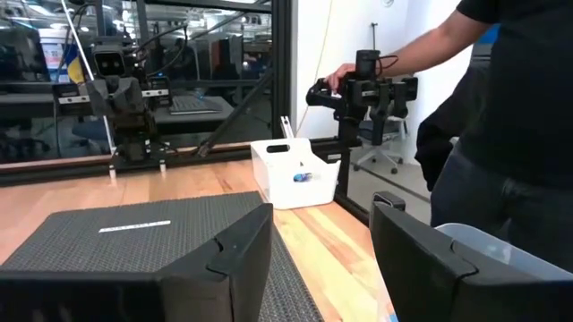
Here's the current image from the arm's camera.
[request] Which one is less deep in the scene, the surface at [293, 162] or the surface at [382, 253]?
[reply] the surface at [382, 253]
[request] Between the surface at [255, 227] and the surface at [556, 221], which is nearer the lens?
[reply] the surface at [255, 227]
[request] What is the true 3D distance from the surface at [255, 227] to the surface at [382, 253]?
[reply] 41 millimetres
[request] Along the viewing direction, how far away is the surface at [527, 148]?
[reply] 521 millimetres
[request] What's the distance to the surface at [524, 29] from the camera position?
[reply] 487 millimetres
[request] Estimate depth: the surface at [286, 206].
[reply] 530 millimetres
